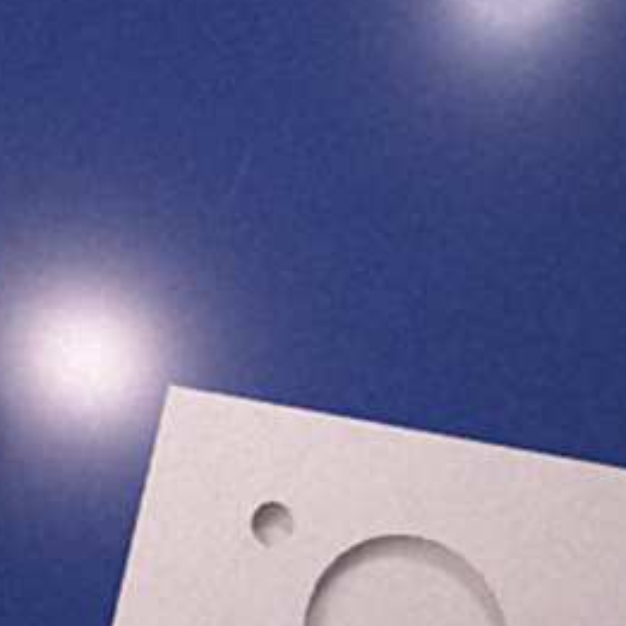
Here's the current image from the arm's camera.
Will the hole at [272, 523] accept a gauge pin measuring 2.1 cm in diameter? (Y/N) N.
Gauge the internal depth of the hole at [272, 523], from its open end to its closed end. 0.6 cm.
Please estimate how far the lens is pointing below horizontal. 73°.
